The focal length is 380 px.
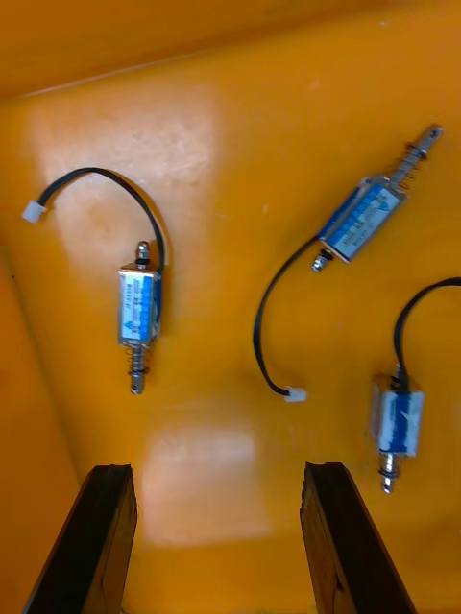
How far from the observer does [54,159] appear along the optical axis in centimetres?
14.5

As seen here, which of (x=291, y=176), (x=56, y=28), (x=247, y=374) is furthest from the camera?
(x=247, y=374)

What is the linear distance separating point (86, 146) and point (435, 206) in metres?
0.133

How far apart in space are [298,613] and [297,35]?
266mm

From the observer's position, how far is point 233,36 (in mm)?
128

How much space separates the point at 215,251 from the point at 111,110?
6.5 centimetres

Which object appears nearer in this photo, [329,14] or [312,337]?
[329,14]

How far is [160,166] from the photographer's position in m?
0.143

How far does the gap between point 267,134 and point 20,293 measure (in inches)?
4.73

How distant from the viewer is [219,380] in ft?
0.538

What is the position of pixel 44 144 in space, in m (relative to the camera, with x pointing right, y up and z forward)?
(-0.068, 0.059, 0.144)

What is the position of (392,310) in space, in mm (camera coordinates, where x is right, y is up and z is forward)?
(68, -5, 150)

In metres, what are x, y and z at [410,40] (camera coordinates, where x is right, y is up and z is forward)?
(0.064, 0.087, 0.126)

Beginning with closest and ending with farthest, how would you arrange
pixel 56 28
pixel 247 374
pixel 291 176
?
1. pixel 56 28
2. pixel 291 176
3. pixel 247 374

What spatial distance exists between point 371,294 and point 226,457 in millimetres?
97

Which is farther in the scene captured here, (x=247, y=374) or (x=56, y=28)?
(x=247, y=374)

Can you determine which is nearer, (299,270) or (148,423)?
(299,270)

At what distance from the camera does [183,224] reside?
5.82 inches

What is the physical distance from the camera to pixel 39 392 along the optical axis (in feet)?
0.544

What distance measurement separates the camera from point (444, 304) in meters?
0.148

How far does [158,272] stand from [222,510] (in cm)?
12.2

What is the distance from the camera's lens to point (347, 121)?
13.4 cm

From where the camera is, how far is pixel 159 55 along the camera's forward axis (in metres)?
0.130
